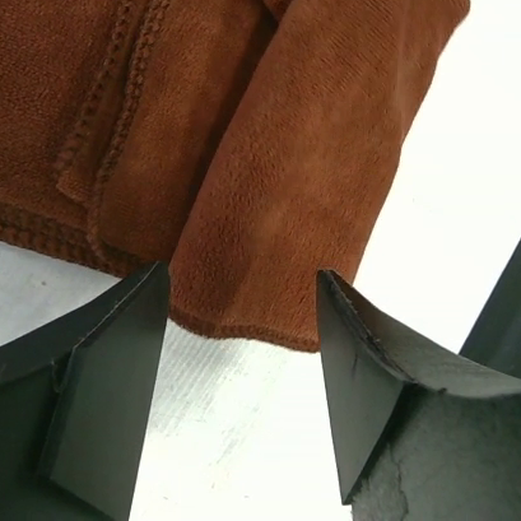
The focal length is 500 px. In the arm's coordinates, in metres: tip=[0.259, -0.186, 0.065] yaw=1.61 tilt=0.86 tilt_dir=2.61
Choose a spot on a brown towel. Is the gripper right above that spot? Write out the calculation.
Brown towel: at (54, 63)
Spot straight below the gripper: (211, 263)
Offset right in the image ≈ -0.040 m
Offset up in the image ≈ 0.064 m
Image right, in the arm's axes = (cos(yaw), sin(yaw)) = (cos(1.61), sin(1.61)) = (-0.039, 0.999)
Image up, in the arm's axes = (-sin(yaw), cos(yaw)) = (-0.999, -0.039)
Move = offset right · image right + offset up · image up = -0.040 · (-0.039, 0.999) + 0.064 · (-0.999, -0.039) = (-0.062, -0.042) m
Goal = tip + move = (0.259, -0.186) + (-0.062, -0.042) = (0.197, -0.228) m
Distance to move = √((-0.062)² + (-0.042)²) = 0.075 m
Lined up (within 0.02 m)? 0.075 ≥ 0.02, so no
